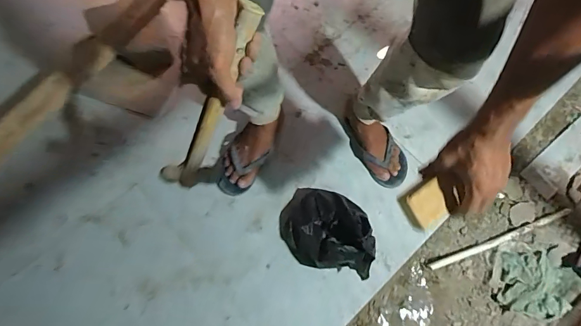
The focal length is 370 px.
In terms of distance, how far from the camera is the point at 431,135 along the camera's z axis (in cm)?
101.9

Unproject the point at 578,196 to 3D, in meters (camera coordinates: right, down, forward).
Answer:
(0.806, 0.094, 1.012)

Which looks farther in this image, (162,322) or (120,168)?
(120,168)

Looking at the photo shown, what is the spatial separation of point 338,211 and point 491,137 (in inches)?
18.31

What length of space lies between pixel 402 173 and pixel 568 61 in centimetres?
61.2

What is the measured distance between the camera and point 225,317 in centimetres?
85.0

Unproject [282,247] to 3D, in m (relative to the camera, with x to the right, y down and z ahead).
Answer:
(-0.020, 0.211, 0.910)

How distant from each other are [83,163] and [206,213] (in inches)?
15.16

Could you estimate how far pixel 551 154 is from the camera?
1.063 meters

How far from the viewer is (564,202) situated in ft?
3.302

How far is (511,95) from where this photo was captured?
1.382ft

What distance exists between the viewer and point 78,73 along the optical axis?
0.994 m

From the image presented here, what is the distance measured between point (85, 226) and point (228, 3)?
779mm

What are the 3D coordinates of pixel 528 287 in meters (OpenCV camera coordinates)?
(0.569, 0.299, 0.865)

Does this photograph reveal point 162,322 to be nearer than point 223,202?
Yes

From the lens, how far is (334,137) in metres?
1.027

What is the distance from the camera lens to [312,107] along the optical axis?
105.9cm

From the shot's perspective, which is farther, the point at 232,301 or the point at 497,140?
the point at 232,301

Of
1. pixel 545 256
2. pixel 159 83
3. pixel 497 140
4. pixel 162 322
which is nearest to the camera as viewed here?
pixel 497 140

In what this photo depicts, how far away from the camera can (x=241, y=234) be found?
36.15 inches

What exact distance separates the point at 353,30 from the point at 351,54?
9.3 centimetres

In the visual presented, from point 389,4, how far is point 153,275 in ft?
3.625

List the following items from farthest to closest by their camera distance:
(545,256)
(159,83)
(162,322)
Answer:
1. (159,83)
2. (545,256)
3. (162,322)
